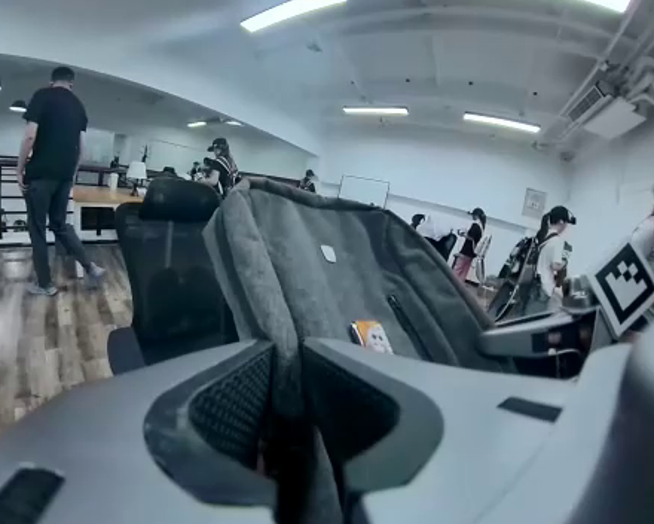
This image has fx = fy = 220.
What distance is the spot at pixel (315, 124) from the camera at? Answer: Roughly 5.24 metres from the viewpoint.
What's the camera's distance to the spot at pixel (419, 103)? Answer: Roughly 3.79 metres.
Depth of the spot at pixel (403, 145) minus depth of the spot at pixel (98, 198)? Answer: 3.48 metres more distance.
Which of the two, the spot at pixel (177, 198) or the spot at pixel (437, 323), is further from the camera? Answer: The more distant is the spot at pixel (177, 198).
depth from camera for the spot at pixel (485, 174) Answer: Approximately 4.31 metres.
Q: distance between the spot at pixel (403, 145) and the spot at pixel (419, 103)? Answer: My estimate is 1.10 metres.
